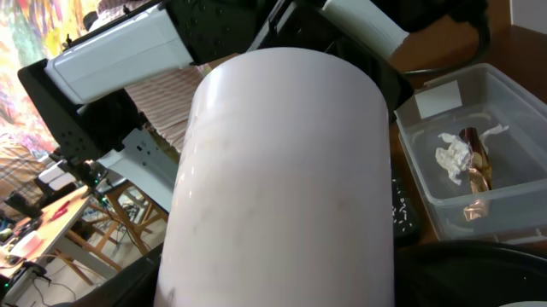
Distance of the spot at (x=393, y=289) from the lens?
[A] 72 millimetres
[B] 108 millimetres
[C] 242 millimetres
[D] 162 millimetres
A
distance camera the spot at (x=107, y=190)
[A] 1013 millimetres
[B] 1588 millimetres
B
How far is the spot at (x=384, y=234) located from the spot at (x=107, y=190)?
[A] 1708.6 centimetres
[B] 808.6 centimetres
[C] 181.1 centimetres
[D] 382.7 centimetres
C
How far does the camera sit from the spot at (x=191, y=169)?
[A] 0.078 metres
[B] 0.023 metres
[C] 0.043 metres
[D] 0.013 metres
A
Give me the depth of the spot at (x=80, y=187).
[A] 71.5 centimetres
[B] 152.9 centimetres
B
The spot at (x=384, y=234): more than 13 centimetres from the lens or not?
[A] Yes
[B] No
B
